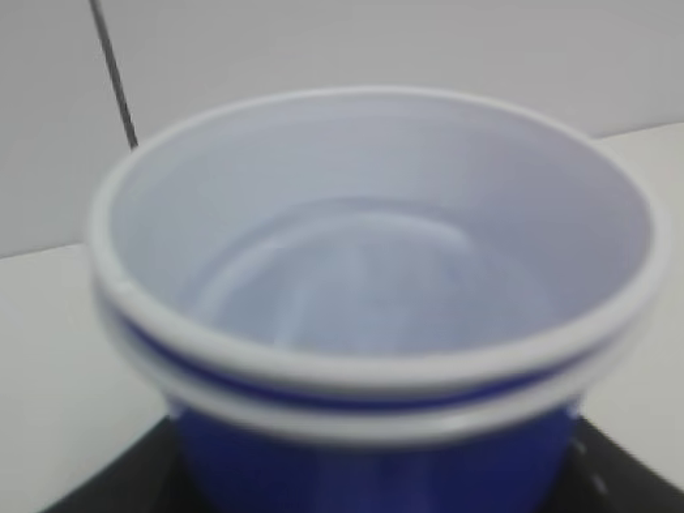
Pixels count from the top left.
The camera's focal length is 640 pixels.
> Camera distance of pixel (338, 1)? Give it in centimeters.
I'd say 33.9 cm.
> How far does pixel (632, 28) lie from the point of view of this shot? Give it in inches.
15.6 in.
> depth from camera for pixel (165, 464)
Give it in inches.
Roughly 3.4 in.
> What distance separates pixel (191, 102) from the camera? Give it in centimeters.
About 34.6 cm from the camera.
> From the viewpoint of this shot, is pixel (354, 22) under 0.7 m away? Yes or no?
yes
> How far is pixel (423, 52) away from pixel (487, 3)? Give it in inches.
My estimate is 1.8 in.
